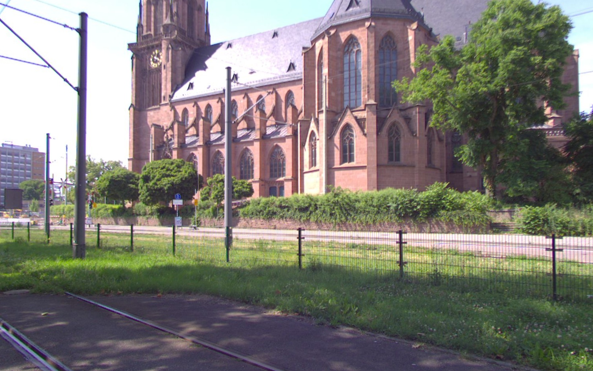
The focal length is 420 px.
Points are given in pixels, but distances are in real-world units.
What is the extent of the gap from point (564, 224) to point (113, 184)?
49.2 metres

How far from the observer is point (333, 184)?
138 feet

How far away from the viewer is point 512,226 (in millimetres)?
29401

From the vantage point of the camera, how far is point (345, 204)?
34.2 metres

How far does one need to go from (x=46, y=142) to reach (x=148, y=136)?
4779 centimetres

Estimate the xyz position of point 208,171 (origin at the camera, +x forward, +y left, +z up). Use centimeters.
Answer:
(6238, 1340, 201)

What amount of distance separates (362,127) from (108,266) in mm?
33684

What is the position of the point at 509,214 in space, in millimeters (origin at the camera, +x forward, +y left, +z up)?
(31464, -15552, -2084)

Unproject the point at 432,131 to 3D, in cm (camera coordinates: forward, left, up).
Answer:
(4372, -1390, 527)

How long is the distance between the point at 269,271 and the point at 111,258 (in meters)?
5.92

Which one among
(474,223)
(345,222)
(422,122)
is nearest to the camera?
(474,223)

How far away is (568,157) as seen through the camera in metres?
34.5

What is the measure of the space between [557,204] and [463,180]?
62.4 ft

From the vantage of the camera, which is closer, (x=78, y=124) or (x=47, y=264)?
(x=47, y=264)

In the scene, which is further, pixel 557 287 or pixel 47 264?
pixel 47 264

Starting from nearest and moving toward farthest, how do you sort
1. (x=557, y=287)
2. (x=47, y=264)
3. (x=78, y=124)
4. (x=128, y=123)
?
(x=557, y=287) → (x=47, y=264) → (x=78, y=124) → (x=128, y=123)

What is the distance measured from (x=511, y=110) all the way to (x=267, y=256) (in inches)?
921

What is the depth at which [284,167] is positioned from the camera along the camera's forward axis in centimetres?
5700

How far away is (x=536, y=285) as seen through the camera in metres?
7.56

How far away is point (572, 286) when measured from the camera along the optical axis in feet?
27.3

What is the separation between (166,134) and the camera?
66.2 meters

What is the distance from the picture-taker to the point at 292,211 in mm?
37700

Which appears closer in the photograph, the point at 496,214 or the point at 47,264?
the point at 47,264
